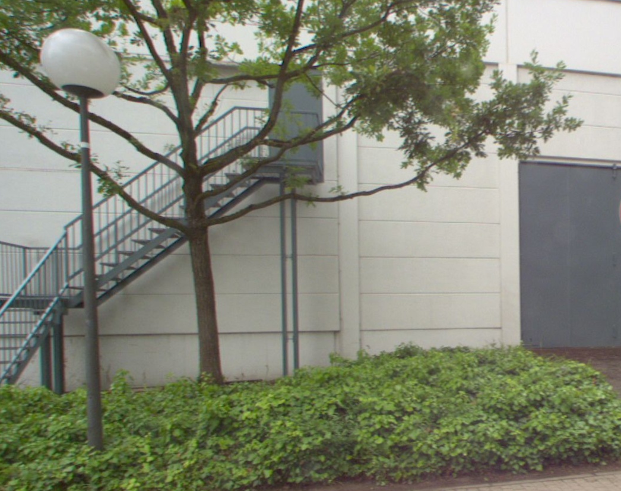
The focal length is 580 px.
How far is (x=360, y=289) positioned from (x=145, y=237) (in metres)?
3.89

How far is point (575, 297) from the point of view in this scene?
1192cm

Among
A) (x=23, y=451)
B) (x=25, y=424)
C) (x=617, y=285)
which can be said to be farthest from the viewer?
(x=617, y=285)

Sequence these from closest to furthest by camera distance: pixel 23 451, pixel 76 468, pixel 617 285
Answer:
pixel 76 468 → pixel 23 451 → pixel 617 285

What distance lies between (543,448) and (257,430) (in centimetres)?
269

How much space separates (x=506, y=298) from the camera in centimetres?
1191

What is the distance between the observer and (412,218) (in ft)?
40.7

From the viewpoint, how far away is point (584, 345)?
11.8m

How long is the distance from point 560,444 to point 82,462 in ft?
14.0

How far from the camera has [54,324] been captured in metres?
11.0

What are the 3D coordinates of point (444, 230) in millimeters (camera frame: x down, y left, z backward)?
(-382, -2859, -12335)

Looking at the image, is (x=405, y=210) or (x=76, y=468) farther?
(x=405, y=210)

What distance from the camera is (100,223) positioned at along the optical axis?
12.7 meters

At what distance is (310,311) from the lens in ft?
40.1

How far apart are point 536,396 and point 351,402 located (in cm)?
190

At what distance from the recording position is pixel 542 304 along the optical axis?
11.9 m

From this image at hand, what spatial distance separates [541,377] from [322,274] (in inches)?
267

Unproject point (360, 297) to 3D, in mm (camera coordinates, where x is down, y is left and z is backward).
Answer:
(1042, -1061, -12326)

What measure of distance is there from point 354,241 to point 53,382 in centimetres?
578

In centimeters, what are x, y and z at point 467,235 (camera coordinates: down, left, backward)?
(-29, -334, -1226)

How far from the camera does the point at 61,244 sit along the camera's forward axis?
12794mm

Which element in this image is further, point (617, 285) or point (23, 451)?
point (617, 285)

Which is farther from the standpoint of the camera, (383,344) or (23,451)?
(383,344)
